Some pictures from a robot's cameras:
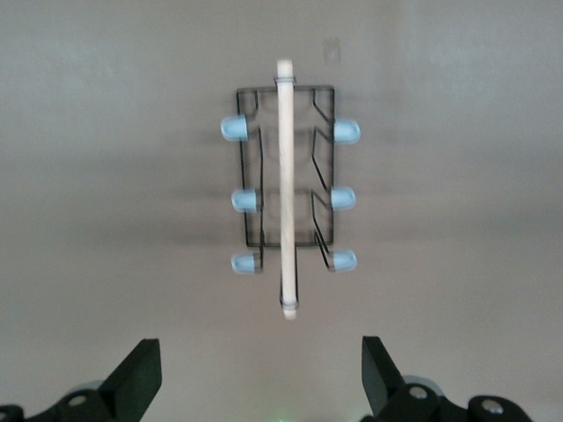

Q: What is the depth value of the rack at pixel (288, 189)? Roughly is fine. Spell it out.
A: thirty-one centimetres
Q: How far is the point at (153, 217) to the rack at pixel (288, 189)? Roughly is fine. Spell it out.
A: twenty-eight centimetres
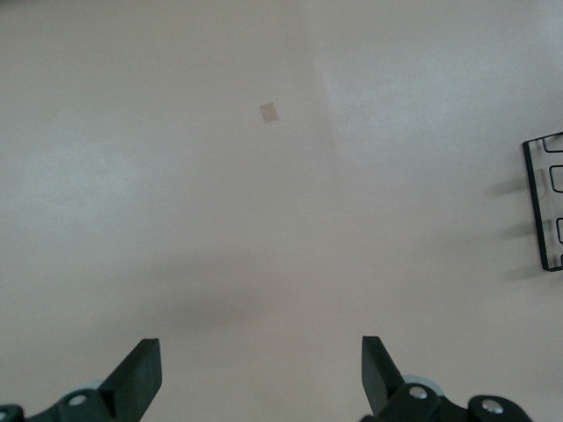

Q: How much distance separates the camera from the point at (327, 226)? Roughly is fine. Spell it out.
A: fifty-eight centimetres
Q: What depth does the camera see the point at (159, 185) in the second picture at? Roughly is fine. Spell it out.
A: fifty-eight centimetres
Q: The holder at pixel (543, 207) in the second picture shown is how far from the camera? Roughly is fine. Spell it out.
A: fifty-seven centimetres
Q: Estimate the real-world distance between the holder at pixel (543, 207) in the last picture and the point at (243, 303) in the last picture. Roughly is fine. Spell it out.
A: fifty-four centimetres
